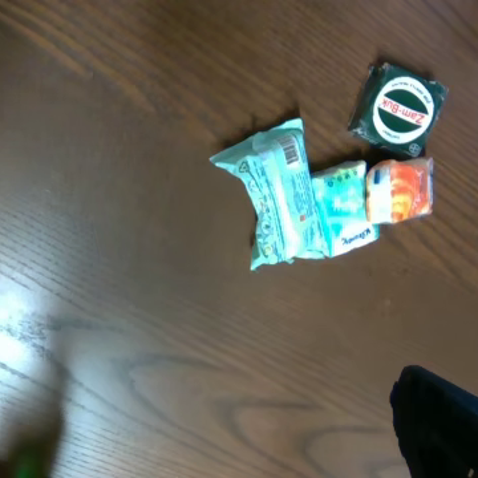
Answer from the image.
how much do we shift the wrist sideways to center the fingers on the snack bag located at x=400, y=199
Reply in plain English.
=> Around 184 millimeters to the right.
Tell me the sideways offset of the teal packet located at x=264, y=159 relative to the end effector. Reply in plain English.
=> 67 millimeters to the right to line up with the teal packet located at x=264, y=159.
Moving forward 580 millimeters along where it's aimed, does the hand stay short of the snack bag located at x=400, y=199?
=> no
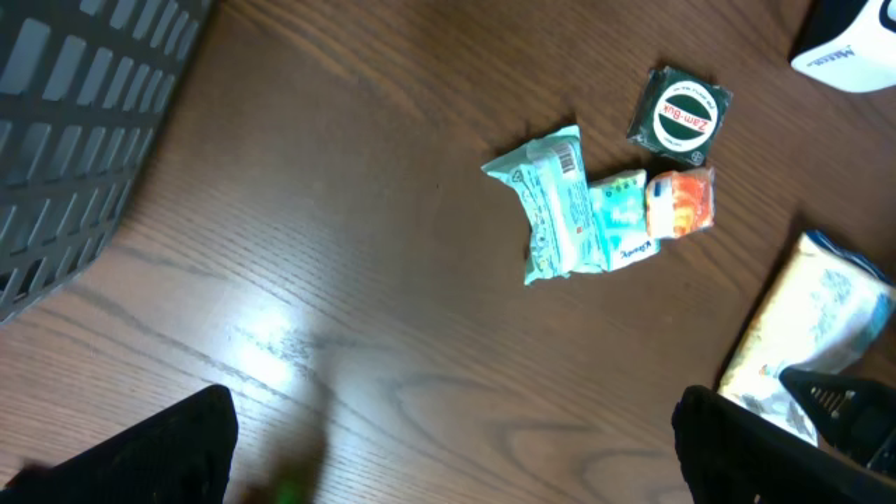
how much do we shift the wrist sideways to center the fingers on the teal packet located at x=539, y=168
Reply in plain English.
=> Around 68 millimeters to the right.
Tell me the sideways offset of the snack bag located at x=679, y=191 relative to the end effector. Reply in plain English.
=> 178 millimeters to the right to line up with the snack bag located at x=679, y=191.
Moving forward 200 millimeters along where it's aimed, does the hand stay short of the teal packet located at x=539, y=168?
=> yes
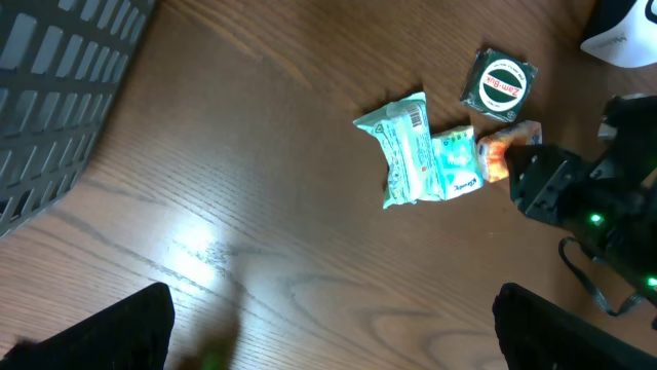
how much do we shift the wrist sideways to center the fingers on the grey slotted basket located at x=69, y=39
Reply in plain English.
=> Around 158 millimeters to the left.
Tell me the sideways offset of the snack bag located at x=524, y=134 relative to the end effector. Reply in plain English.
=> 223 millimeters to the right to line up with the snack bag located at x=524, y=134.
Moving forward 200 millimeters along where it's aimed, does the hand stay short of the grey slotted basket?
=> no
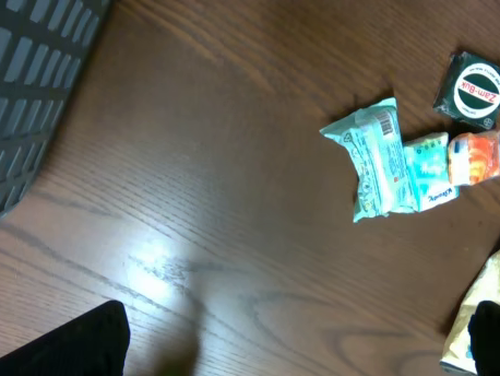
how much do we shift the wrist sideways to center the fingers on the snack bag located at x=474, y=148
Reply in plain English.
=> Around 180 millimeters to the right.
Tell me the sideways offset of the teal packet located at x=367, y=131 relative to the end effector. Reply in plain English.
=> 69 millimeters to the right to line up with the teal packet located at x=367, y=131.
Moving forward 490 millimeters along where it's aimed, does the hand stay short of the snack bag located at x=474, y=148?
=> no
